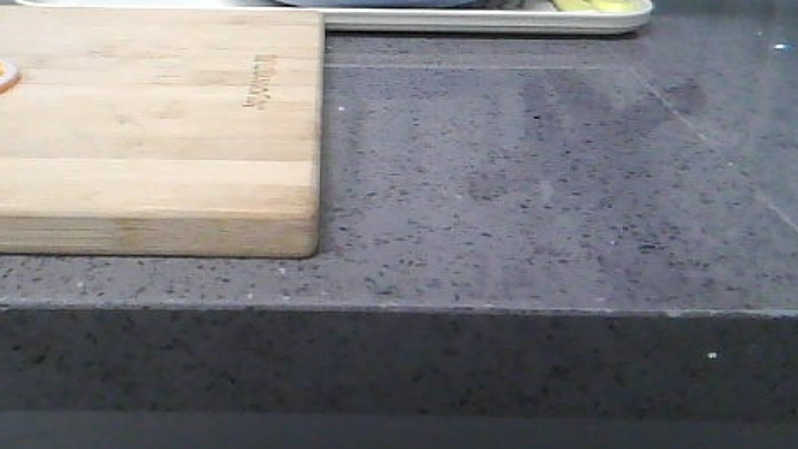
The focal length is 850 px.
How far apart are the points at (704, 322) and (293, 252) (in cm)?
12.1
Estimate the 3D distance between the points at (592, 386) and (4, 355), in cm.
17.4
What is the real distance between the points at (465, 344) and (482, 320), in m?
0.01
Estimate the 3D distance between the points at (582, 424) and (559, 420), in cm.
0.7
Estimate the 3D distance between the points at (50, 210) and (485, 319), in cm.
13.4
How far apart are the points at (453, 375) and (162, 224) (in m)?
0.10
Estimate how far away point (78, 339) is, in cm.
24.7
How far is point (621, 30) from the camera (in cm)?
47.6
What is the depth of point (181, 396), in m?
0.26
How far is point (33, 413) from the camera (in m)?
0.28
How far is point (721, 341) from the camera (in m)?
0.24
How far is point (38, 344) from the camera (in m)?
0.25
